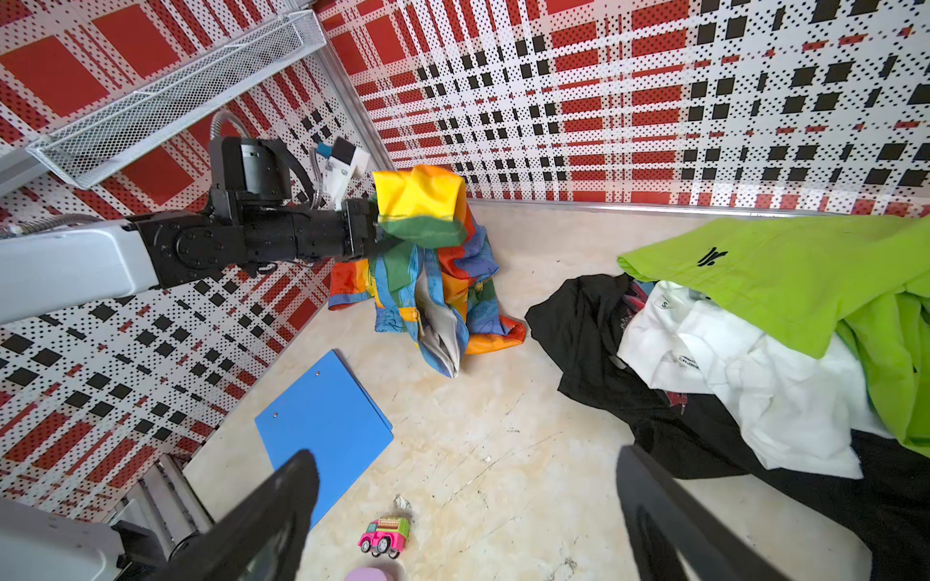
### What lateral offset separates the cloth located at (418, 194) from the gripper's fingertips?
left 5.1 cm

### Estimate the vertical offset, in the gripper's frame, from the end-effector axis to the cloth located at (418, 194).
up 1.1 cm

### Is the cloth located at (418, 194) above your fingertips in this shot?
yes

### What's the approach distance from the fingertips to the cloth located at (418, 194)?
28.9 cm

